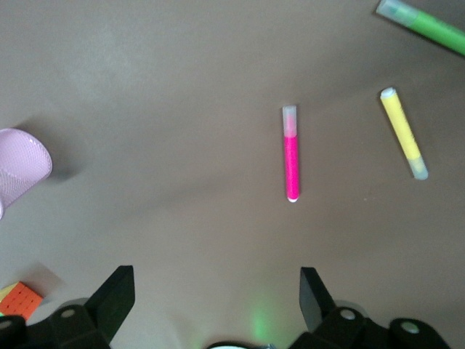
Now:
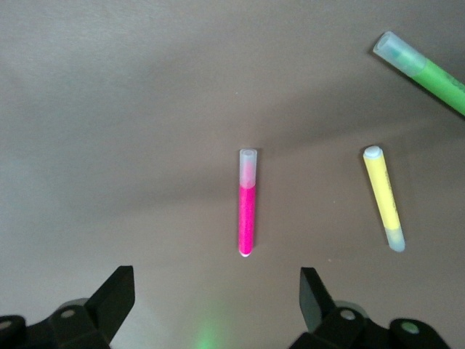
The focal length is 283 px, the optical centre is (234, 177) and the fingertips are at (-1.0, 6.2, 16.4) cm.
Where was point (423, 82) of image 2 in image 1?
[418, 29]
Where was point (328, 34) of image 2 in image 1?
[341, 4]
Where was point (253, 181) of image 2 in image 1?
[295, 131]
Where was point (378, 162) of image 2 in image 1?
[392, 100]
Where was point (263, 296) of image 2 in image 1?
[312, 241]
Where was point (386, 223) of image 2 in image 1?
[408, 154]
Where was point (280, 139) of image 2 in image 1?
[313, 94]
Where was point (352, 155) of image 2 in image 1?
[372, 99]
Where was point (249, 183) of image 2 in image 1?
[292, 133]
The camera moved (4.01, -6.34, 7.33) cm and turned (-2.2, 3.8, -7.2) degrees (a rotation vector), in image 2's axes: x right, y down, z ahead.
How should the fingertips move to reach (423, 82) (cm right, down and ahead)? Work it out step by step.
In image 1: (418, 29)
Lens distortion: small
Without the rotation = (418, 29) rotated by (2.2, -3.8, 7.2) degrees = (413, 44)
Disparity in y = 44 - 82 = -38 px
Pixels from centre = 44 - 177 = -133 px
Depth = (focal length * move down - pixels from centre * move ahead) / disparity = (283 * (-6.34) - (-133) * 7.33) / (-38) = (-1794.22 - (-974.89)) / (-38) = -819.33 / (-38) = 21.6 cm
Right of the camera ≈ 14.6 cm
Down from the camera ≈ -7.4 cm
From the fingertips = (right, down, depth) - fingertips = (14.6, -7.4, 21.6) - (-1.0, 6.2, 16.4) = (15.6, -13.6, 5.2) cm
Between the fingers? no
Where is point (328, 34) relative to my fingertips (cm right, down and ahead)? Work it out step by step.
In image 1: (341, 4)
Lens distortion: small
Without the rotation = (341, 4) rotated by (2.2, -3.8, 7.2) degrees = (344, 7)
Disparity in y = 7 - 34 = -27 px
Pixels from centre = 7 - 177 = -170 px
Depth = (focal length * move down - pixels from centre * move ahead) / disparity = (283 * (-6.34) - (-170) * 7.33) / (-27) = (-1794.22 - (-1246.1)) / (-27) = -548.12 / (-27) = 20.3 cm
Right of the camera = (x - centre x) * depth / focal length = (328 - 234) * 20.3 / 283 = 6.7 cm
Down from the camera = (y - centre y) * depth / focal length = (34 - 177) * 20.3 / 283 = -10.3 cm
From the fingertips = (right, down, depth) - fingertips = (6.7, -10.3, 20.3) - (-1.0, 6.2, 16.4) = (7.7, -16.5, 3.9) cm
Between the fingers? no
